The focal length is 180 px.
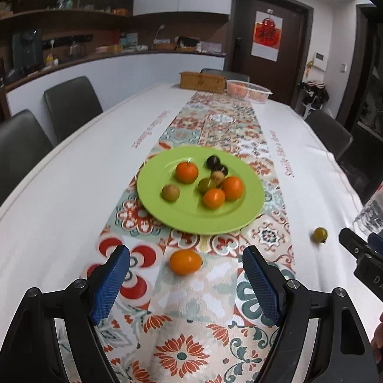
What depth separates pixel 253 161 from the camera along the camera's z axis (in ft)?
1.33

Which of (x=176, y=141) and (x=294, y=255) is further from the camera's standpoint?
(x=176, y=141)

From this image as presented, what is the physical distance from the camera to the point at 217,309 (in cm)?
17.6

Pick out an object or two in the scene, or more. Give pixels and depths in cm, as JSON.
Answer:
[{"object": "orange fruit", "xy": [185, 262], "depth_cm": 19.3}, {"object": "plate", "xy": [159, 206], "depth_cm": 26.2}]

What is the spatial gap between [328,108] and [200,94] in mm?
1651

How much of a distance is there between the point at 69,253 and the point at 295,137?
73.1cm

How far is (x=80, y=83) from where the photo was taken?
2.679ft

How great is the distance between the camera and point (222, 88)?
875 mm

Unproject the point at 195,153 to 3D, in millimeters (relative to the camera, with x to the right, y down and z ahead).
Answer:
(9, -78, 371)

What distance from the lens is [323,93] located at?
139.1cm

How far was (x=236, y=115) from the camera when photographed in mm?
642

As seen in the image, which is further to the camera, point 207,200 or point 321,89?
point 321,89

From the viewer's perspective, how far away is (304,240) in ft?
0.83

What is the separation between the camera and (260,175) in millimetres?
367

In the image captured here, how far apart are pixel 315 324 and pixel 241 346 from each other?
112 mm

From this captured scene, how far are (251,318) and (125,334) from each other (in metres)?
0.15

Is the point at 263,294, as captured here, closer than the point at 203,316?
Yes

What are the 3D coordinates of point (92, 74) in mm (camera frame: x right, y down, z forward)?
(-690, -848, 953)
